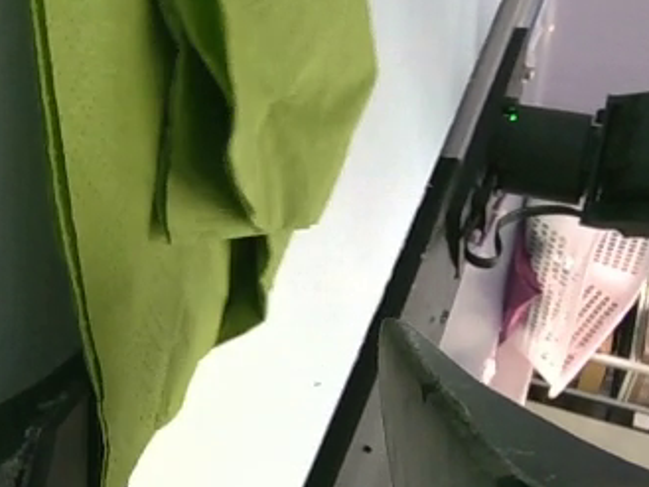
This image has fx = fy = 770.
Camera-to-surface at <14, 442> range?
Approximately 8.5 centimetres.
Guess how far the surface at <490, 243> is from the lens.
Approximately 52.7 centimetres.
Is the surface at <143, 101> out past 8 centimetres from the camera?
Yes.
More than 14 centimetres between the camera and the surface at <14, 424>?
No.
I'd like the distance from the camera to the surface at <62, 146>.
Approximately 11.5 centimetres.
If you measured straight from the surface at <14, 442> to the surface at <385, 263> with a ruler, what would you get?
Approximately 29.0 centimetres.
Where along the depth axis is the surface at <385, 263>, counting from the camera?
Approximately 36.8 centimetres.
In the actual world, the surface at <14, 424> is how far from the surface at <143, 101>?
Approximately 6.2 centimetres.
